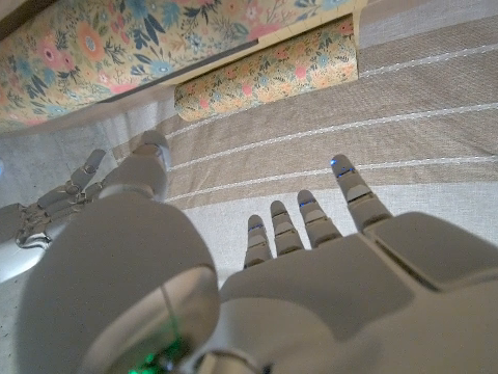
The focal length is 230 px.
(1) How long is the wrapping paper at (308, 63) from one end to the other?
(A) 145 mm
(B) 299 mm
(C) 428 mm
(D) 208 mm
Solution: C
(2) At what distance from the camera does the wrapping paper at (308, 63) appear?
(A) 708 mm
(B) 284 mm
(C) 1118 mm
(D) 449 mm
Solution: D
